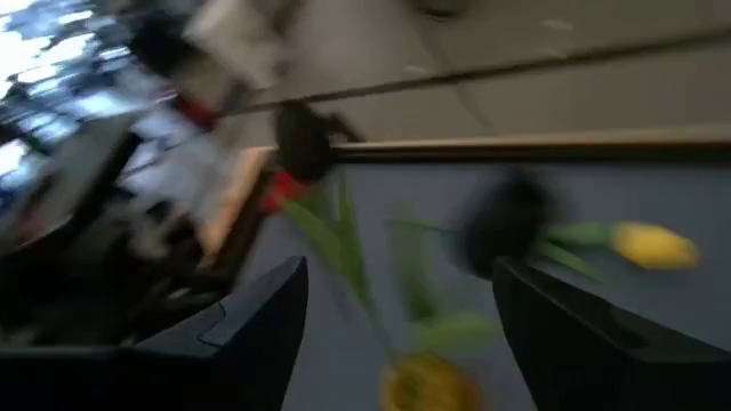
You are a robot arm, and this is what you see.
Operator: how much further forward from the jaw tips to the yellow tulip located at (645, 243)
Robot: 0.190 m
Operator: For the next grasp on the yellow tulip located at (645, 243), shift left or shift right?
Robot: right
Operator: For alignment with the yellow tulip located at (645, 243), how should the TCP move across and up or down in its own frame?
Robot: right by 0.228 m; down by 0.086 m
